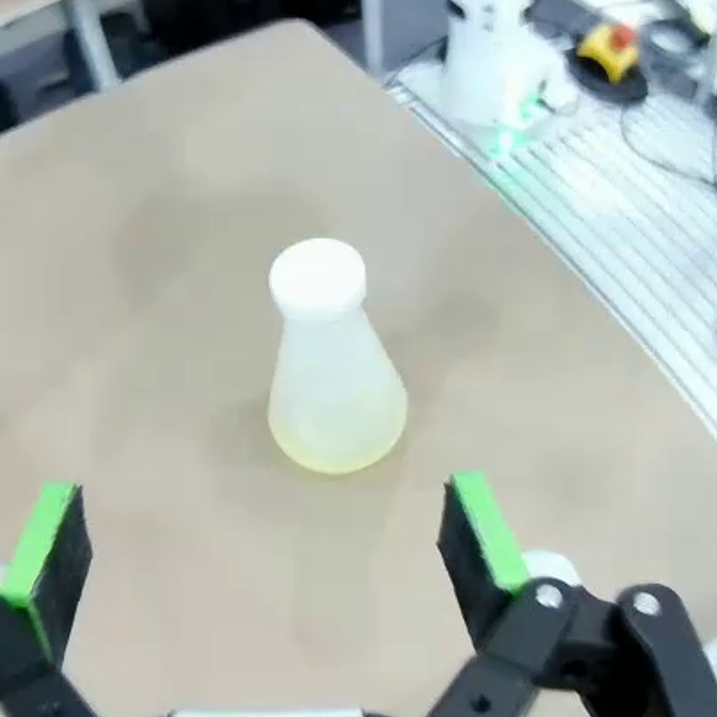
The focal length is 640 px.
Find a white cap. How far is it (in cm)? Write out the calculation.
Position in the image: (319, 274)
Opposite edges: (269, 278), (365, 278)
Size in the image = 365 - 269 = 96 px
Real size: about 5.3 cm
Distance = focal length * real size / size in the image = 640 * 5.3 / 96 = 35.3 cm
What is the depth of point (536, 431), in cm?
45.0
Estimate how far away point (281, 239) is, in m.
0.61
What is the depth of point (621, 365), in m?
0.47
